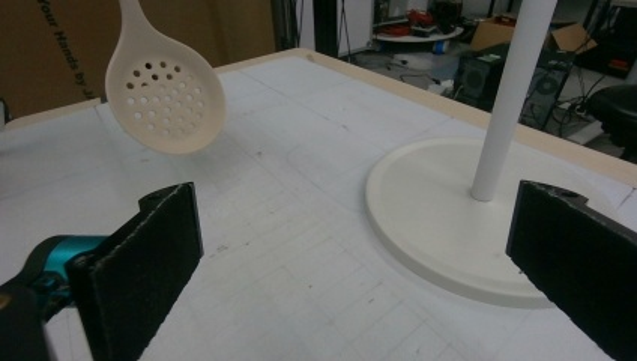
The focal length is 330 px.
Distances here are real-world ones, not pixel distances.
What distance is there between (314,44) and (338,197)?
4.578 feet

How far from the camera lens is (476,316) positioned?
212mm

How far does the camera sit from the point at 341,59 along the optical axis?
2539mm

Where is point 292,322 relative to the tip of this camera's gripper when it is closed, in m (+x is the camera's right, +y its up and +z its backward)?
(-0.026, -0.086, -0.104)

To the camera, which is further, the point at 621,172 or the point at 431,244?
the point at 621,172

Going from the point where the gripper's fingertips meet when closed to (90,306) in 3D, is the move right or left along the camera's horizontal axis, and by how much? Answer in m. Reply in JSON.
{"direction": "left", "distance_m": 0.046}

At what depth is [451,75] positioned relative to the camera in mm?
2315

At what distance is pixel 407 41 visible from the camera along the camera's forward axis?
104.26 inches

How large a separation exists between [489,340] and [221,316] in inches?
6.80

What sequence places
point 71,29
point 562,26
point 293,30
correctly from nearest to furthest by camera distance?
point 293,30, point 71,29, point 562,26

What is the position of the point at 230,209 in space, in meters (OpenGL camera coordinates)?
(-0.082, -0.027, -0.309)

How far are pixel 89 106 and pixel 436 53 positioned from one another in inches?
108.45

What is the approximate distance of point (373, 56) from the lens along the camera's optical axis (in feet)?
8.952

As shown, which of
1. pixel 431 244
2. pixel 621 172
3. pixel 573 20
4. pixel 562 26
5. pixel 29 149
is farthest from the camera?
pixel 573 20

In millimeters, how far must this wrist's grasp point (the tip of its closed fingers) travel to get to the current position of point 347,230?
171

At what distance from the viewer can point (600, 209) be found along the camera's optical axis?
272 millimetres

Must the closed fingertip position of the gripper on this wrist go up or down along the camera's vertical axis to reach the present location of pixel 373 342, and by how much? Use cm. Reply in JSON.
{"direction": "down", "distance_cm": 9.2}

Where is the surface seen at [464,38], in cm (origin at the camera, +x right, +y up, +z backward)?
(132.7, 128.6, -292.4)

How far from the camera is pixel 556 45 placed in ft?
6.607

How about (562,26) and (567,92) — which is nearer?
(567,92)

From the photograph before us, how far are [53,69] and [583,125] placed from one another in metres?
2.597

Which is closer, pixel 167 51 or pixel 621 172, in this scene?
pixel 167 51

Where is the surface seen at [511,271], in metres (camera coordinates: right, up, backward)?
(0.134, -0.062, -0.223)

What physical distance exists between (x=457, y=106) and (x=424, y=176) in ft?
0.764

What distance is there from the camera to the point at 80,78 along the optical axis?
1.608 metres

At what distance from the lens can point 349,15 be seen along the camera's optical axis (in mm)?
2450

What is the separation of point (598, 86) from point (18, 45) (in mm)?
3183
